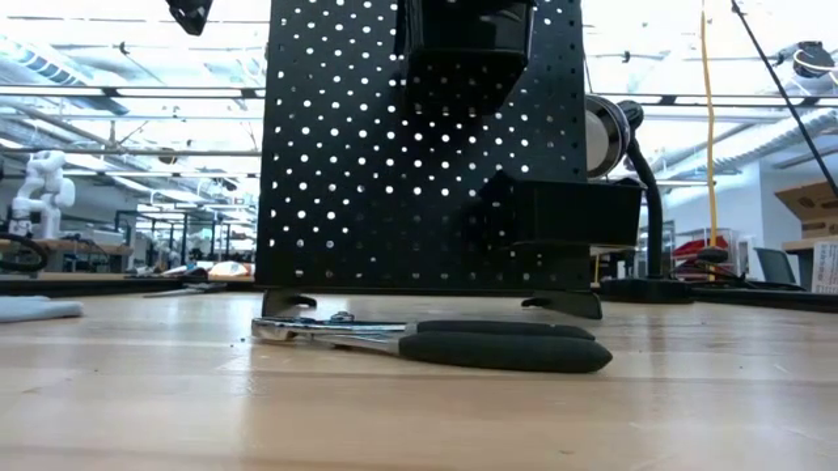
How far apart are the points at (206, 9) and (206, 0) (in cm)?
1.4
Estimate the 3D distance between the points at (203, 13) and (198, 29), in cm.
2.1
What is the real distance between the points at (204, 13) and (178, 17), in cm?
3.5
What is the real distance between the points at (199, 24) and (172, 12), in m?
0.04
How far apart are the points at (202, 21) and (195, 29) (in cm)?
1.8
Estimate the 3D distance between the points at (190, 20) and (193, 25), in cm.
0.7
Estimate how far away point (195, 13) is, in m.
0.48
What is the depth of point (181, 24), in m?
0.47
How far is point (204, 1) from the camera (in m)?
0.49
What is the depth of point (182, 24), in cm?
47.0
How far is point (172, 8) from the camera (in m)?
0.45
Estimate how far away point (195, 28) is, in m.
0.47
